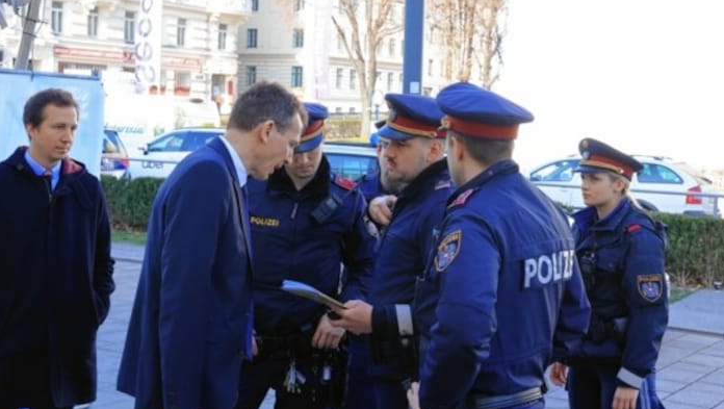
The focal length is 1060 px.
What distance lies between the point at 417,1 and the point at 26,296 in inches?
244

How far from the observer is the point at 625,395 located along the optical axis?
15.5 feet

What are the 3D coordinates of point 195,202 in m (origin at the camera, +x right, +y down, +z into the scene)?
(-0.57, -0.01, 3.63)

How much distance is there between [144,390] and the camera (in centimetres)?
370

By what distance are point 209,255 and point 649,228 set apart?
2223 millimetres

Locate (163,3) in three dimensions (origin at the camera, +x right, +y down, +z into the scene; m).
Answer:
(-11.89, -12.05, 63.99)

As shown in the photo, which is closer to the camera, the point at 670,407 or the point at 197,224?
the point at 197,224

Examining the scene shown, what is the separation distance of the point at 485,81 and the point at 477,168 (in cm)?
3542

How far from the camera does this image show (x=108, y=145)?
77.4 ft

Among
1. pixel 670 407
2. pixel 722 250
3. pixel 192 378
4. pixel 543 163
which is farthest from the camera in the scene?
pixel 543 163

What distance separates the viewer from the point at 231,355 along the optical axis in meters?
3.77

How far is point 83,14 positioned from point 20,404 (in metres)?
56.2

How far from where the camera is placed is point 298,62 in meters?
76.3

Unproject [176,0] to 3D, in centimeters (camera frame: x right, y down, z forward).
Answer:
(-1138, -1250, 6533)

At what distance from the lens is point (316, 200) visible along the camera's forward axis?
508 centimetres

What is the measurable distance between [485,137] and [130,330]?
1.47 meters

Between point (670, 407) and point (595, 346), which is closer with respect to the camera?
point (595, 346)

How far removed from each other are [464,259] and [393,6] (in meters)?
52.1

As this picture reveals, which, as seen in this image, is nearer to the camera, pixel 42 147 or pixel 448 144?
pixel 448 144

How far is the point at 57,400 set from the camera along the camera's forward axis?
471 centimetres

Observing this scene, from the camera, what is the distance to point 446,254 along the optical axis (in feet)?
11.3

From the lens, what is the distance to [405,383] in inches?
168

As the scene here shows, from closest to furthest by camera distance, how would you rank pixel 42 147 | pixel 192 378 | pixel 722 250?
pixel 192 378
pixel 42 147
pixel 722 250
